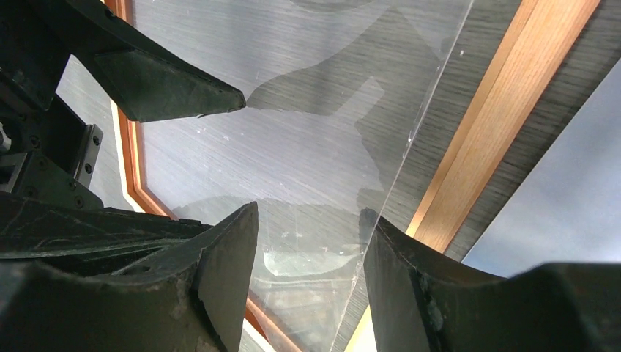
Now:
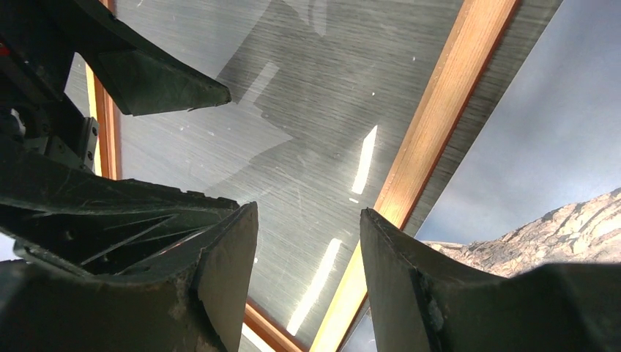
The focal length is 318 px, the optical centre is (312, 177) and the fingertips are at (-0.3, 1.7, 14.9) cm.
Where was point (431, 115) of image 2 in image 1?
[484, 126]
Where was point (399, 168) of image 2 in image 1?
[441, 187]
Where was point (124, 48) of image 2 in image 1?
[121, 49]
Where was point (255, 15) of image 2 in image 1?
[272, 5]
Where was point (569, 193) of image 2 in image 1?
out of view
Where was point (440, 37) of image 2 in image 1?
[499, 23]
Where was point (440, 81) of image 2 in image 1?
[498, 83]
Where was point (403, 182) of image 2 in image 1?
[446, 204]
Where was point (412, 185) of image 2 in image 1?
[456, 209]
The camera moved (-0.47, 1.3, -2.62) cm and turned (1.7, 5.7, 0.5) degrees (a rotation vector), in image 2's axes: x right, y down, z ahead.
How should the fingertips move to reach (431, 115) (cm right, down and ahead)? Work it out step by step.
In image 1: (484, 126)
Lens distortion: small
With the camera's turn undone = (484, 126) rotated by (-1.7, -5.7, -0.5) degrees = (444, 136)
Parallax in y = 136 - 115 = 21 px
Pixels from centre = 136 - 177 = -41 px
Depth = (focal length · move down - pixels from centre · move ahead) / parallax = (318 · 1.3 - (-41) · (-2.62)) / 21 = (413.4 - 107.42) / 21 = 305.98 / 21 = 14.6 cm
Right of the camera = (x - centre x) · depth / focal length = (431 - 312) · 14.6 / 318 = 5.5 cm
Down from the camera = (y - centre y) · depth / focal length = (115 - 177) · 14.6 / 318 = -2.8 cm
From the fingertips = (right, down, depth) - fingertips = (5.5, -2.8, 14.6) - (-0.3, 1.7, 14.9) = (5.8, -4.5, -0.3) cm
Between the fingers? no
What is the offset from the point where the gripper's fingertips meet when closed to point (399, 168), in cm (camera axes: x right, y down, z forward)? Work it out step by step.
In image 1: (441, 187)
Lens distortion: small
With the camera's turn undone = (441, 187) rotated by (-1.7, -5.7, -0.5) degrees = (406, 195)
Parallax in y = 195 - 168 = 27 px
Pixels from centre = 195 - 177 = 18 px
Depth = (focal length · move down - pixels from centre · move ahead) / parallax = (318 · 1.3 - 18 · (-2.62)) / 27 = (413.4 - (-47.16)) / 27 = 460.56 / 27 = 17.1 cm
Right of the camera = (x - centre x) · depth / focal length = (399 - 312) · 17.1 / 318 = 4.7 cm
Down from the camera = (y - centre y) · depth / focal length = (168 - 177) · 17.1 / 318 = -0.5 cm
From the fingertips = (right, down, depth) - fingertips = (4.7, -0.5, 17.1) - (-0.3, 1.7, 14.9) = (5.0, -2.2, 2.2) cm
Between the fingers? no
